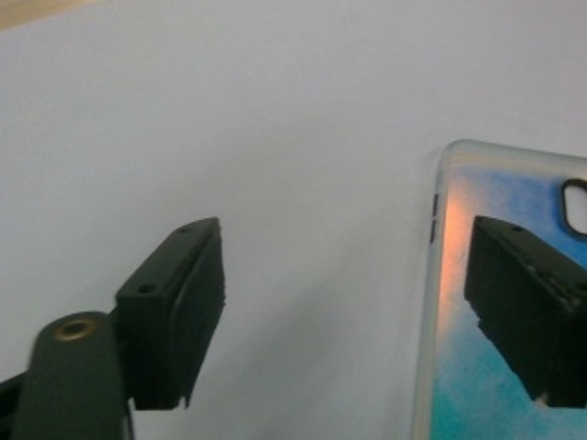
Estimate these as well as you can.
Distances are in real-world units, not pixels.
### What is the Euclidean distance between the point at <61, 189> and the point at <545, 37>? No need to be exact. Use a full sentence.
From the point at <61, 189> to the point at <545, 37> it is 27 centimeters.

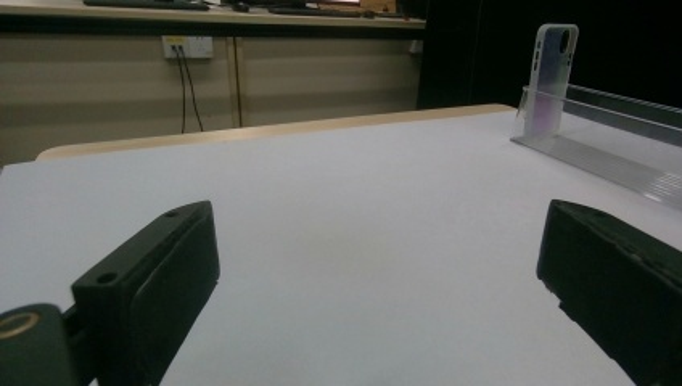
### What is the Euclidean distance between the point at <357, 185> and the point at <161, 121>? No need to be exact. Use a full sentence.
From the point at <357, 185> to the point at <161, 121> it is 128 centimeters.

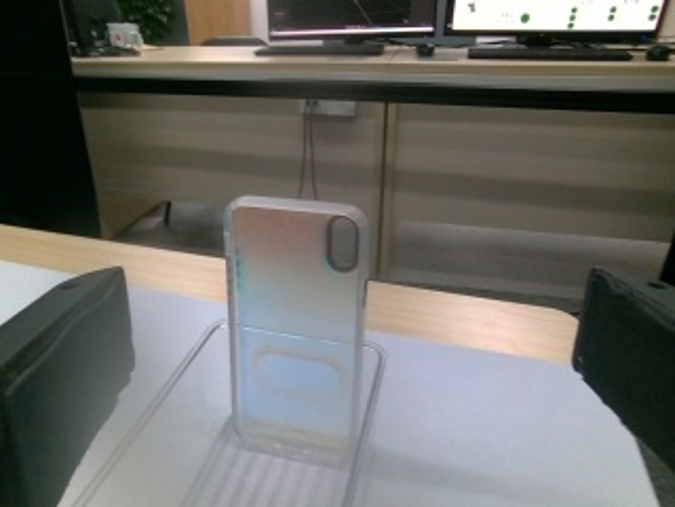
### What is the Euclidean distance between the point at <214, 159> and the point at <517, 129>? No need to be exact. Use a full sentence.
From the point at <214, 159> to the point at <517, 129> it is 96 centimeters.

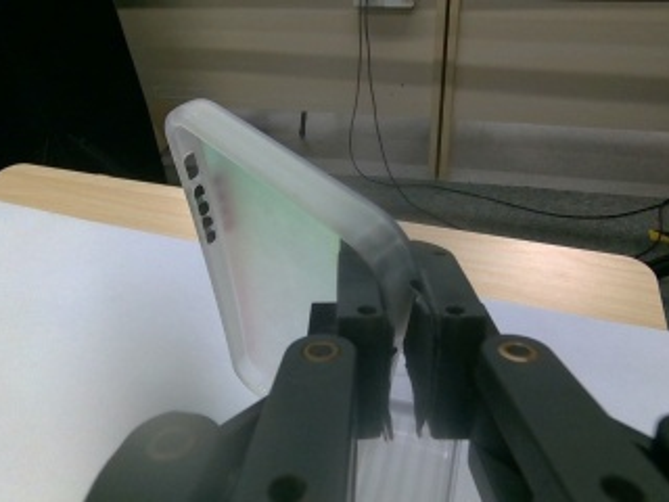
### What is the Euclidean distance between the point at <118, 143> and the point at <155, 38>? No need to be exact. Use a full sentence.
From the point at <118, 143> to the point at <155, 38> it is 39 centimeters.

